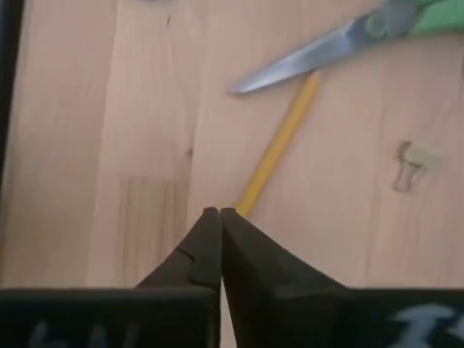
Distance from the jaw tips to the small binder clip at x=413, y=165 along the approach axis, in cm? 5 centimetres
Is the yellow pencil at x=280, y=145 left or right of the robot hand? right
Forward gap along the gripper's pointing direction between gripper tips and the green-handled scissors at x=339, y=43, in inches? 3 inches
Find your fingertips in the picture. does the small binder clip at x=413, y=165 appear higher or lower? higher
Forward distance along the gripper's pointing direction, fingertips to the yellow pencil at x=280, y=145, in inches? 2 inches
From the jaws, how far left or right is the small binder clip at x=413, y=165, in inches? 4 inches to the right
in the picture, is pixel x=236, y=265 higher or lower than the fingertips lower
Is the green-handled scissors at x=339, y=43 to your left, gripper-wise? no
